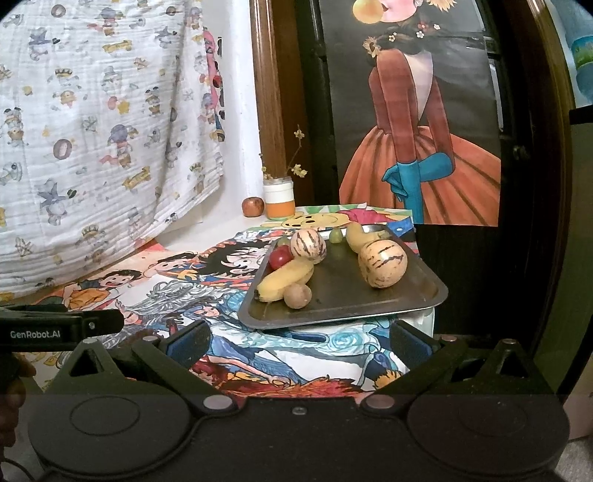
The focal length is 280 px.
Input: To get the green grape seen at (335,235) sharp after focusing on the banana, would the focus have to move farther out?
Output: yes
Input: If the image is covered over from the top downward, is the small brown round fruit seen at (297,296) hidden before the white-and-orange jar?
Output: no
